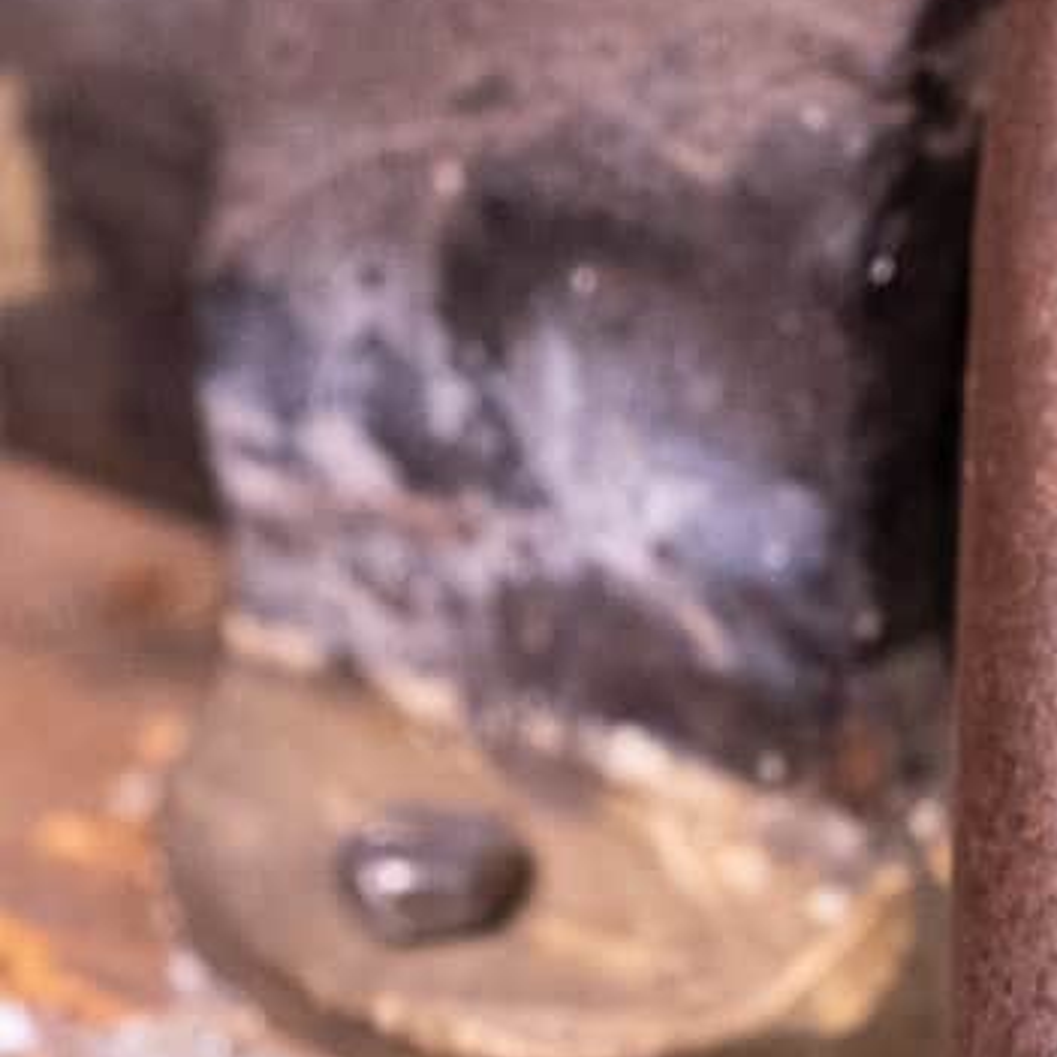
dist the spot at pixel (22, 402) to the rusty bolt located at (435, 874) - 111 mm.
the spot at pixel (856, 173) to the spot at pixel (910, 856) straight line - 67 mm.
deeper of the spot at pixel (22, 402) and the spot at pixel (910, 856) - The spot at pixel (22, 402).
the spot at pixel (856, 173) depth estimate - 471 mm.
